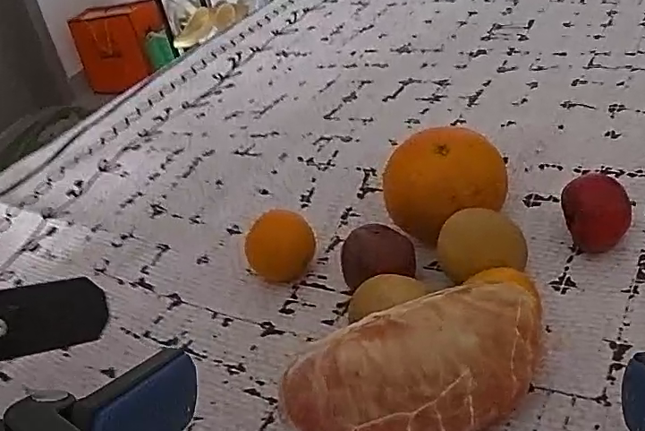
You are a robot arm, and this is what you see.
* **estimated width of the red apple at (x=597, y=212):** 2.3 centimetres
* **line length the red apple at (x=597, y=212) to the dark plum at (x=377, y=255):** 7.1 centimetres
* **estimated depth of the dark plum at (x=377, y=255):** 20.8 centimetres
